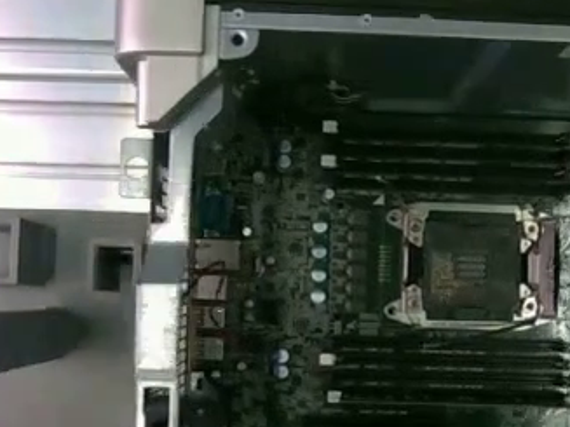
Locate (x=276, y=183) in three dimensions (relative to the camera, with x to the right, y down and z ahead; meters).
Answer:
(-0.005, -0.017, 0.422)

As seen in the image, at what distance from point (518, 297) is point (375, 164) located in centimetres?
11.8

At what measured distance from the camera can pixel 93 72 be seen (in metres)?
0.450

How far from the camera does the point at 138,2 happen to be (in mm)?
278

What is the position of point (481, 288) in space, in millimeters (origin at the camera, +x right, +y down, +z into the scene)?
(119, 45, 408)

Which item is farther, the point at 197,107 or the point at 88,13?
the point at 88,13

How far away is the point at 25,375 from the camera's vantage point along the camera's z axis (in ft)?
1.385

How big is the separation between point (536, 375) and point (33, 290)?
1.019 feet

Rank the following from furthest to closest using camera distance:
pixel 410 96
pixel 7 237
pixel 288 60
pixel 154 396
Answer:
1. pixel 7 237
2. pixel 410 96
3. pixel 288 60
4. pixel 154 396

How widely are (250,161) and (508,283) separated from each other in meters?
0.172

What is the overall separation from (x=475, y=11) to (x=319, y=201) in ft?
0.557

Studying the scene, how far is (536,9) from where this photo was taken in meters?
0.274

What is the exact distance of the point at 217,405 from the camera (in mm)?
398

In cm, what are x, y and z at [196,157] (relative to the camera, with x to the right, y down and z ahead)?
(-3.7, -2.3, 29.2)

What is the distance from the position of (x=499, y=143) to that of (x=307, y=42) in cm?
17.5

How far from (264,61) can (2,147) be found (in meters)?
0.204

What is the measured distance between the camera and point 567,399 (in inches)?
15.73

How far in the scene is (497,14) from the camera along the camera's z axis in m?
0.275

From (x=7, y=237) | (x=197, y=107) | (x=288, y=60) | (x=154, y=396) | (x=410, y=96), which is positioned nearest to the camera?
(x=154, y=396)

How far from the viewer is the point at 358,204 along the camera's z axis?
419 millimetres

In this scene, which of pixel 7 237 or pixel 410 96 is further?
pixel 7 237

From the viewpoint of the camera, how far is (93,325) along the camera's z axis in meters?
0.425

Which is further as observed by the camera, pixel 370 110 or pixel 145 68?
pixel 370 110
